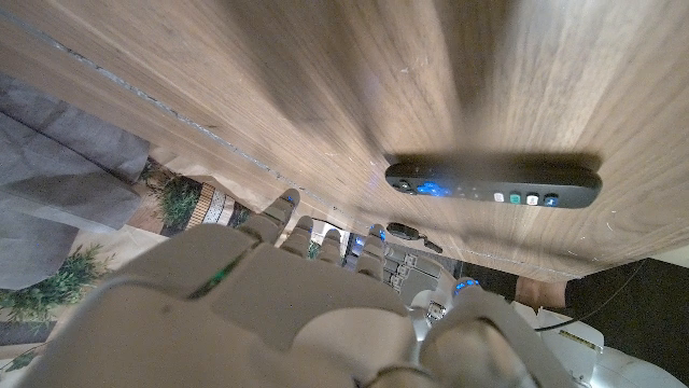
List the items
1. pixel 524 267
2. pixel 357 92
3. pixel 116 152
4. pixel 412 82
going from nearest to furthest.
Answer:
pixel 412 82, pixel 357 92, pixel 116 152, pixel 524 267

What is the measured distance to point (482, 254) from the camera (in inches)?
21.15

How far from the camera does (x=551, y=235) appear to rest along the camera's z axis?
0.281m

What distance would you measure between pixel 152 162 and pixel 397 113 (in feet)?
1.722

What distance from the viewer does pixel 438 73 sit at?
11.6 cm

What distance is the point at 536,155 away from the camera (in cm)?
15.1

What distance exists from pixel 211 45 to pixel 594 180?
0.234 m

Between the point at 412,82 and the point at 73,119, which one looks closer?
the point at 412,82

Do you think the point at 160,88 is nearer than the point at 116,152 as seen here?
Yes

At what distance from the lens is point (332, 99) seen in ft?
0.528

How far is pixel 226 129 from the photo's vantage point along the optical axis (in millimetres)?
276

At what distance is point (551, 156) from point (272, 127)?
218mm

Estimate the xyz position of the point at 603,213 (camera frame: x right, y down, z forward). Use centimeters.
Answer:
(20.8, 0.9, 19.7)

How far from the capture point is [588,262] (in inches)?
13.40

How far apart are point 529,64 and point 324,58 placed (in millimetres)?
93

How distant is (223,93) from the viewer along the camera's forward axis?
0.649ft

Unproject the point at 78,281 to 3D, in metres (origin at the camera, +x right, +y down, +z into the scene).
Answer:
(-0.443, 0.120, 0.395)

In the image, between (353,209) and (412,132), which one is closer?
(412,132)

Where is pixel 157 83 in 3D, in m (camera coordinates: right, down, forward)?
(-0.172, -0.099, 0.217)

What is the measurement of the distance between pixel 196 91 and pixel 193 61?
46 mm

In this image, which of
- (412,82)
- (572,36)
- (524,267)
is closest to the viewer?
(572,36)

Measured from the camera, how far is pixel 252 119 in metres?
0.227

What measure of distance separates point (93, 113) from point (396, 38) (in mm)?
529
